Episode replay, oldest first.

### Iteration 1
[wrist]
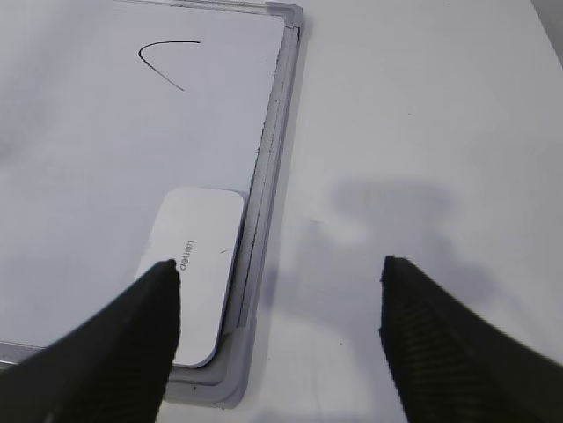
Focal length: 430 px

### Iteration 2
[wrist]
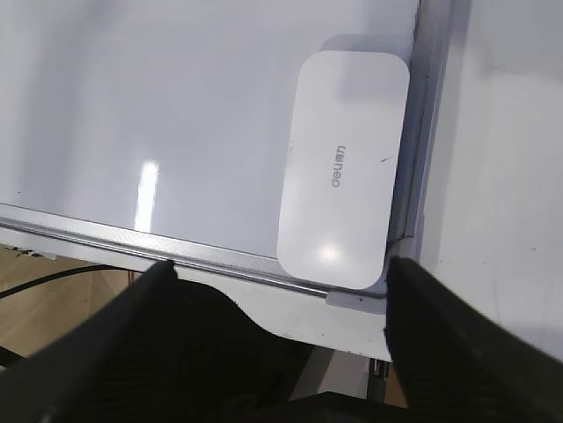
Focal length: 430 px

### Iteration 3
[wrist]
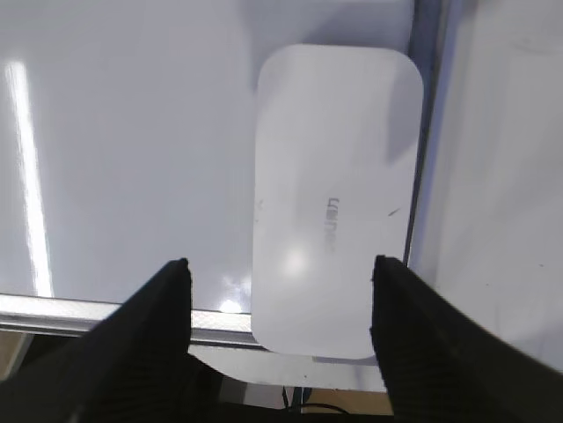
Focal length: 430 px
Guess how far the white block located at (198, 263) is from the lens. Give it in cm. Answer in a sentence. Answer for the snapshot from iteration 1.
The white block located at (198, 263) sits about 29.2 cm away.
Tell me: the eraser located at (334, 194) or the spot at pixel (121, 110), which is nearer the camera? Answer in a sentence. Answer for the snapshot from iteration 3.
It looks like the eraser located at (334, 194) is nearer.
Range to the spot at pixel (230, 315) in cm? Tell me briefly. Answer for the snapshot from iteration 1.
About 30.0 cm from the camera.
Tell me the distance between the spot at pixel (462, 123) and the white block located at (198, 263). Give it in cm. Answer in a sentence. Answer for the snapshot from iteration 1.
I'd say 30.1 cm.
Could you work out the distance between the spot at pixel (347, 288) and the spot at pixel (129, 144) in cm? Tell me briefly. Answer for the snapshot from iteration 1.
Close to 23.5 cm.
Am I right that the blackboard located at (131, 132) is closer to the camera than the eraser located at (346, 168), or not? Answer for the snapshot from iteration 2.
nope
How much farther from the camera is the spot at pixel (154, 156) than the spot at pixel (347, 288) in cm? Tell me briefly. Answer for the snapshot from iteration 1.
Roughly 6.1 cm farther from the camera.
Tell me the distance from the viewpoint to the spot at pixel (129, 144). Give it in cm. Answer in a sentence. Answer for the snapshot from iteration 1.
The camera is 40.0 cm from the spot at pixel (129, 144).
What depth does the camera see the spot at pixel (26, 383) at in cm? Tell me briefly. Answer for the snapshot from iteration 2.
Depth: 6.6 cm.
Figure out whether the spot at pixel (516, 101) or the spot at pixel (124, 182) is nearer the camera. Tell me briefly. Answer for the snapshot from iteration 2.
the spot at pixel (516, 101)
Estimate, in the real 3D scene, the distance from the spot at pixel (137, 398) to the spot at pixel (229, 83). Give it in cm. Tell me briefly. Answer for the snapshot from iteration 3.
roughly 13.9 cm
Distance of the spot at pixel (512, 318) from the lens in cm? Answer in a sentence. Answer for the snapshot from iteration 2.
I'd say 25.3 cm.
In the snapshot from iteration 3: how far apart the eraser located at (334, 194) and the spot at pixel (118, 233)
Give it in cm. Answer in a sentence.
It comes to 11.2 cm.
